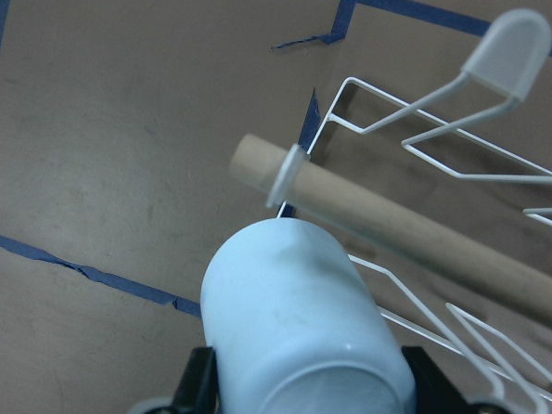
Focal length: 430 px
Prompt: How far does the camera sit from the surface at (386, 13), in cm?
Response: 28

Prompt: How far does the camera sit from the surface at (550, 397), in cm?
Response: 29

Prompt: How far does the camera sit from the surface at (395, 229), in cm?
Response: 12

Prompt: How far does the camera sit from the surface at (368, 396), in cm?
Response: 12

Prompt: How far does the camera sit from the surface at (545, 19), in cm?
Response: 27

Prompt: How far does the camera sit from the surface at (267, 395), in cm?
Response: 12

